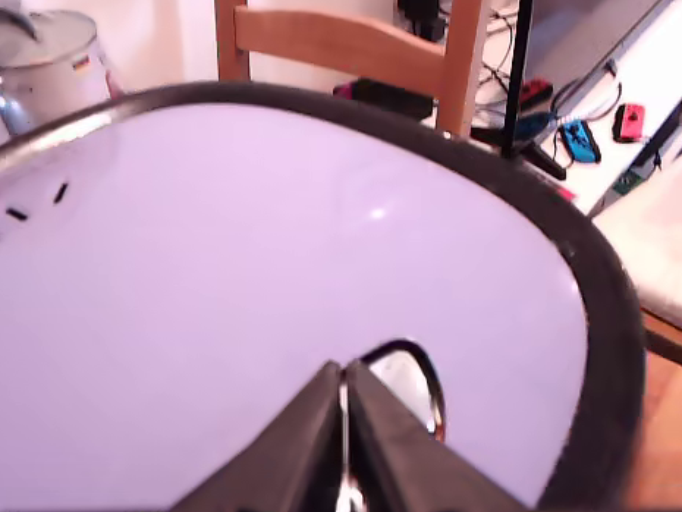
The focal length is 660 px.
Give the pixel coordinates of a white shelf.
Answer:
(663, 38)

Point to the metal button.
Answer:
(417, 382)

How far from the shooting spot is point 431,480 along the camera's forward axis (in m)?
0.087

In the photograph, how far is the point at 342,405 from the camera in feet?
0.379

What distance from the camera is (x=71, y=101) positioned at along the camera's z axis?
548mm

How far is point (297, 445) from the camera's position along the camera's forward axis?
0.317 ft

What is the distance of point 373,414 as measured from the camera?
0.107m
